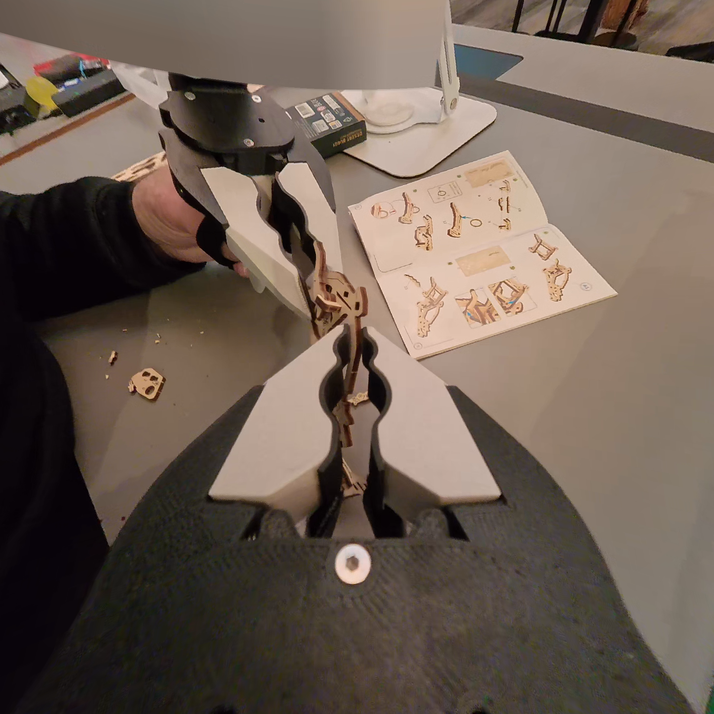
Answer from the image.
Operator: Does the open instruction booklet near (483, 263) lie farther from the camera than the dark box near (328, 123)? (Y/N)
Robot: N
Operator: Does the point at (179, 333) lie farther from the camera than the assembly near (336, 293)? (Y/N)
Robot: Y
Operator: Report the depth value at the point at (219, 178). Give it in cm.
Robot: Somewhere near 16.7cm.
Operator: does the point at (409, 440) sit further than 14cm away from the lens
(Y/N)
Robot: N
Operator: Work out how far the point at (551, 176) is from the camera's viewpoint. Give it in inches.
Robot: Roughly 11.7in from the viewpoint.
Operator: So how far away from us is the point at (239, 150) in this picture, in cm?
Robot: It's about 17.6cm away.
